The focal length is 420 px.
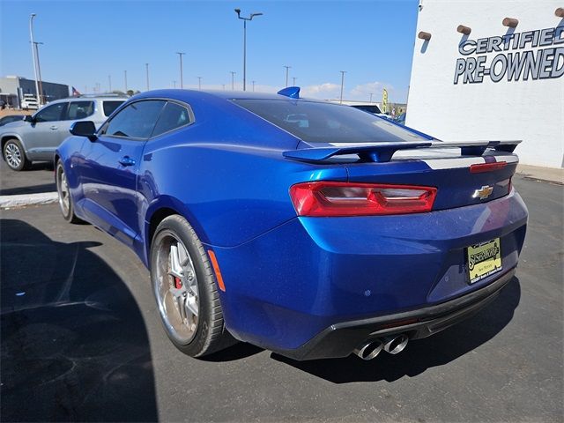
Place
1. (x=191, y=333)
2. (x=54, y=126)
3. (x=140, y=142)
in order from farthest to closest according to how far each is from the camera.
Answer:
1. (x=54, y=126)
2. (x=140, y=142)
3. (x=191, y=333)

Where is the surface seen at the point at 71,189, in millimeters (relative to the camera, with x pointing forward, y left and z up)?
(4574, 2281, 244)

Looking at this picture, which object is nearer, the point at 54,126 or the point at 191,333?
the point at 191,333

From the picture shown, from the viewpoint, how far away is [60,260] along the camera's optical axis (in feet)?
12.8

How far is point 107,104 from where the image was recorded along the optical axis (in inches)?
366

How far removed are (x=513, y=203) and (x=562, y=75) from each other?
41.7ft

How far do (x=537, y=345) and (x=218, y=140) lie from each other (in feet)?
8.02

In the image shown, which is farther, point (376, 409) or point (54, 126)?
point (54, 126)

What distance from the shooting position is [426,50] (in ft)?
55.3

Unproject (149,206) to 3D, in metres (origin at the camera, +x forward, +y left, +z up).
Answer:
(2.71, 0.85, 0.03)

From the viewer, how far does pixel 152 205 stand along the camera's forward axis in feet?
8.73

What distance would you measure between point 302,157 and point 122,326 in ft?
5.93

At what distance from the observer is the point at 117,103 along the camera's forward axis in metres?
9.41

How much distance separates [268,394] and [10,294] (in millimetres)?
2236

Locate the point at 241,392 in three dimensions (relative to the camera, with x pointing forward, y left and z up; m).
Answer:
(2.20, 0.21, -0.94)

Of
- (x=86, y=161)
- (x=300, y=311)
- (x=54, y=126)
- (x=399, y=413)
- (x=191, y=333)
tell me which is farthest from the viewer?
(x=54, y=126)

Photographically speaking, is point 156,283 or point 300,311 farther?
point 156,283

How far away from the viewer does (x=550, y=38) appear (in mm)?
12641

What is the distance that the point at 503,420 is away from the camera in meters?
2.06

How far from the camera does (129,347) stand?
2551 millimetres

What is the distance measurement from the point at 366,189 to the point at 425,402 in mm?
1211

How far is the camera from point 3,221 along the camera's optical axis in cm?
511

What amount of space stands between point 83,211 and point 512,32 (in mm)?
14517
